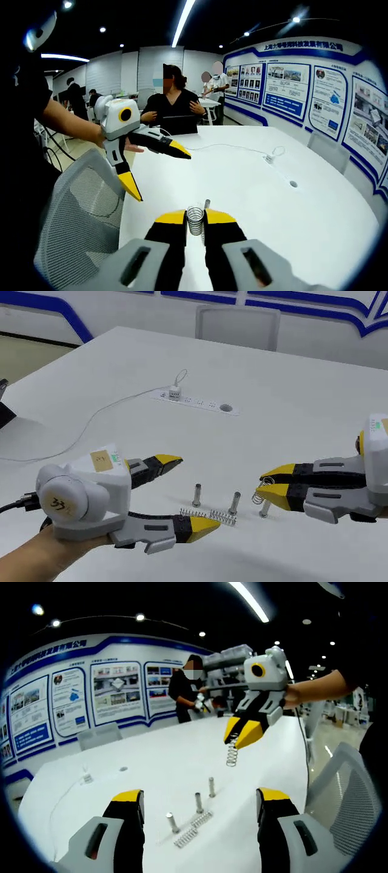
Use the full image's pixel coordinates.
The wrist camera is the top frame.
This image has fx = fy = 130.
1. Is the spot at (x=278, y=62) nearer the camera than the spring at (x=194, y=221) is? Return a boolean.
False
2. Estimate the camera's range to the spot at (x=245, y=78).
Approximately 2983 mm.
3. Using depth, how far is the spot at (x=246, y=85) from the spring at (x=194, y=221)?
Approximately 3720 mm.
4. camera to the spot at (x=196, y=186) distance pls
Approximately 386 mm.
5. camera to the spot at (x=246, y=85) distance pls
Approximately 3010 mm.
